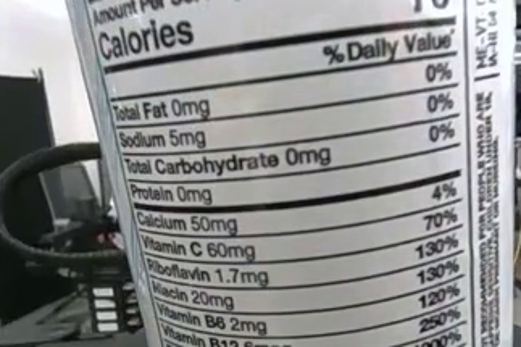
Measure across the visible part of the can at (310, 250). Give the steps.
True size ~ 5.1 cm
Edges: (128, 250), (510, 250)
Apparent size = 510 - 128 = 382 px
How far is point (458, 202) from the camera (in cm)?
6.1
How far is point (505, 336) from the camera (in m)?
0.074
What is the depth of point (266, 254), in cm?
5.9
